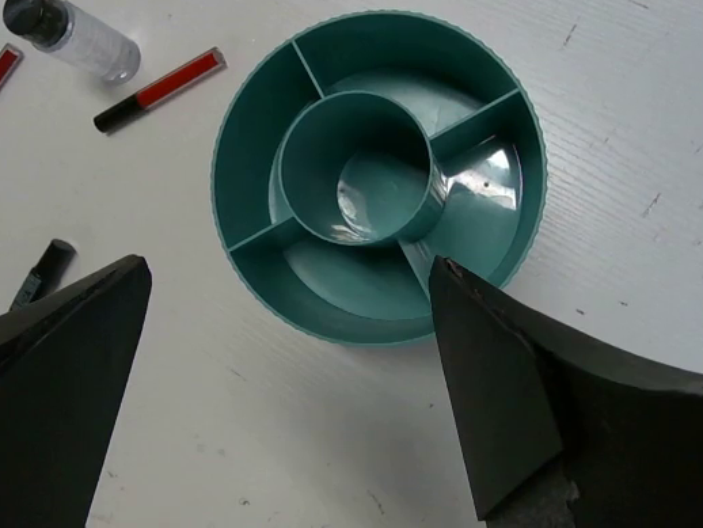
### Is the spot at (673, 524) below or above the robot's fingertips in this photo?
Below.

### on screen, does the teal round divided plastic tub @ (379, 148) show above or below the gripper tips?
Above.

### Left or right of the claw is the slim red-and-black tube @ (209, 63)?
Left.

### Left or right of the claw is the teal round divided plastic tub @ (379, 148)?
Right.

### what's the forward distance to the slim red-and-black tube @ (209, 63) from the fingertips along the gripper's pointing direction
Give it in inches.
8.7 inches.

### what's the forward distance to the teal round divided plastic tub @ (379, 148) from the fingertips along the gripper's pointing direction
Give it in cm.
12.1 centimeters.

